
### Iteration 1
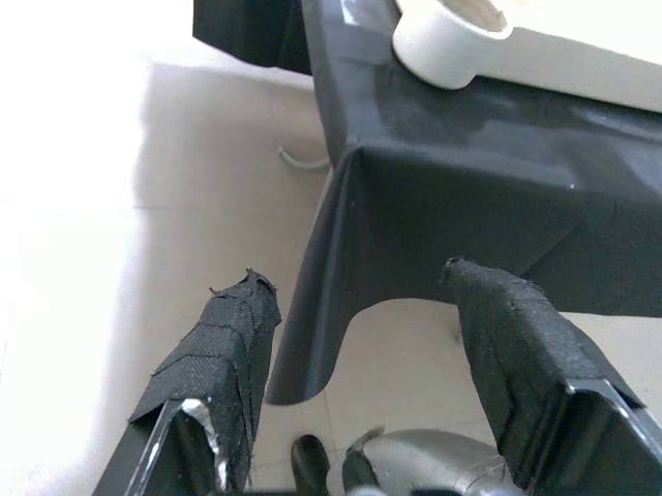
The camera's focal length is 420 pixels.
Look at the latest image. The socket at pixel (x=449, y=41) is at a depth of 0.23 m.

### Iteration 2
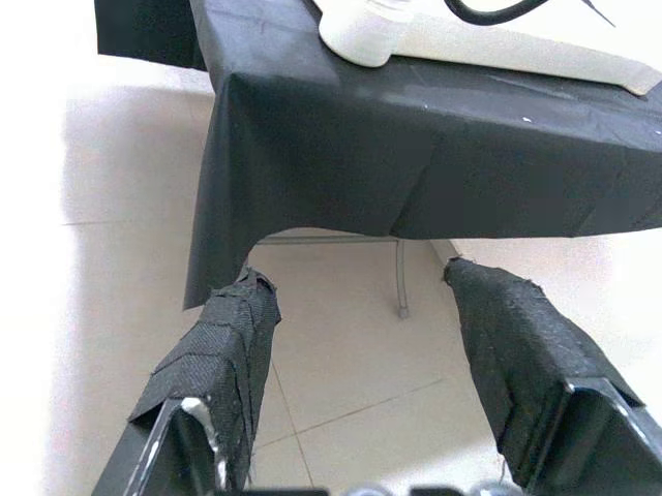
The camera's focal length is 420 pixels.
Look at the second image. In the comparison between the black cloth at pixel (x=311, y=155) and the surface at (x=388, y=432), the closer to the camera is the black cloth at pixel (x=311, y=155).
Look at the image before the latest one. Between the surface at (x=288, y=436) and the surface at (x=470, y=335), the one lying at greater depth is the surface at (x=288, y=436).

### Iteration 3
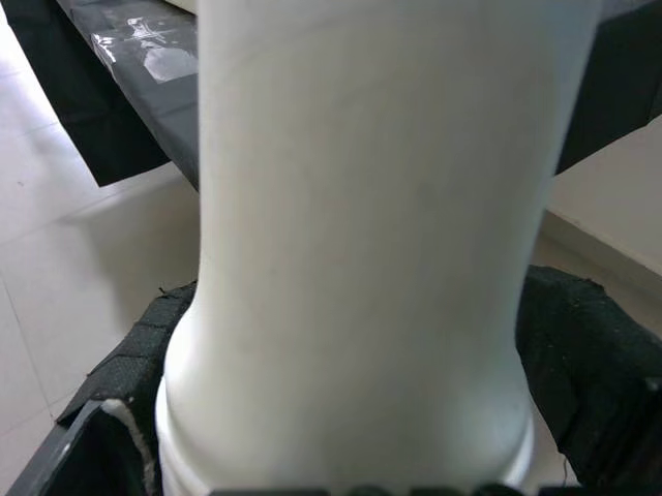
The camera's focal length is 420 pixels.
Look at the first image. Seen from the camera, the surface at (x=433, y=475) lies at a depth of 0.37 m.
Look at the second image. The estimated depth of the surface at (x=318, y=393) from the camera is 0.89 m.

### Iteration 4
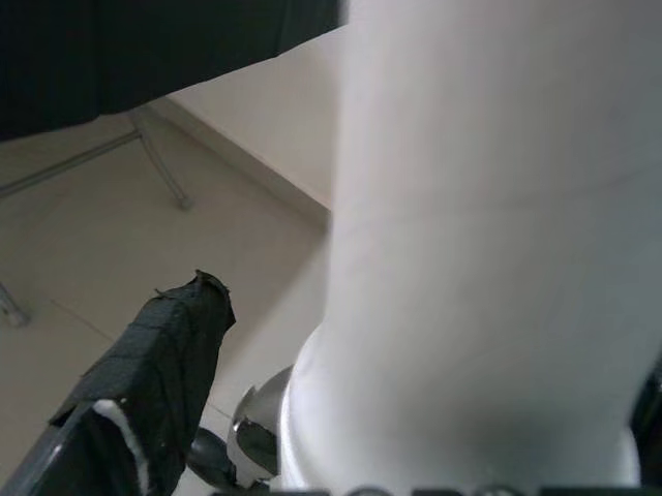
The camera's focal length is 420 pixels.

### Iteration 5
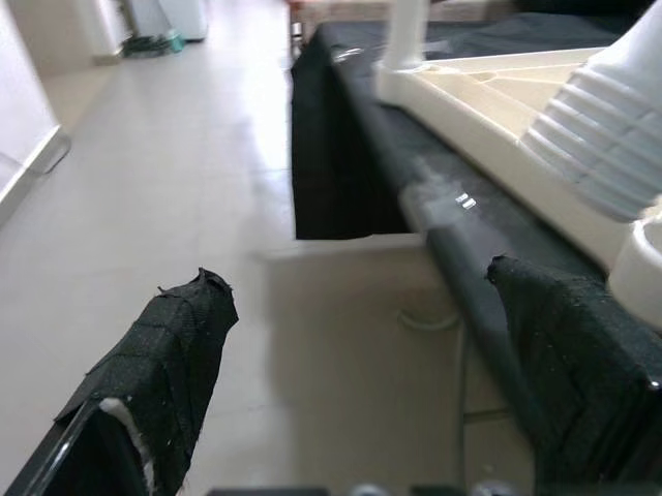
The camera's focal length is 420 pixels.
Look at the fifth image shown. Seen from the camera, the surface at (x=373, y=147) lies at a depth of 0.51 m.
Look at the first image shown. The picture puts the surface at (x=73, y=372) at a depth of 0.69 m.
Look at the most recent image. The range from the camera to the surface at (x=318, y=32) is 0.88 m.
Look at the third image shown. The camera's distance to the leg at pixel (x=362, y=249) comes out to 0.06 m.
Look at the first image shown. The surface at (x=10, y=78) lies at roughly 0.87 m from the camera.
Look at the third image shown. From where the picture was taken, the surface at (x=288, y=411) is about 0.06 m away.
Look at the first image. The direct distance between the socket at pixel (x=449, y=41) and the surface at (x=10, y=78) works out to 1.00 m.
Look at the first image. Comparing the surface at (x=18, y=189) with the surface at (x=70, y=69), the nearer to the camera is the surface at (x=18, y=189).
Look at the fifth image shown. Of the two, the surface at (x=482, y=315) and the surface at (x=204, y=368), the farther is the surface at (x=482, y=315).
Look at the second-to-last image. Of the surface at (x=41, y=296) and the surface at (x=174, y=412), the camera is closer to the surface at (x=174, y=412).
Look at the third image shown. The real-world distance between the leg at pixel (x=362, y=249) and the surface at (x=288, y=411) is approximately 0.03 m.
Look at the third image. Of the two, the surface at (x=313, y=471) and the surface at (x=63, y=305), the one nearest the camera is the surface at (x=313, y=471).
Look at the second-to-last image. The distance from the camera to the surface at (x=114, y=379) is 0.06 m.
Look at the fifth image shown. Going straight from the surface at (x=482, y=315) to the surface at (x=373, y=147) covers 0.29 m.
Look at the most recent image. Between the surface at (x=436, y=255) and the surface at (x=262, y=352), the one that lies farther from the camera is the surface at (x=262, y=352).
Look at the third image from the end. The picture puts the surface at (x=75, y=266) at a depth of 0.97 m.
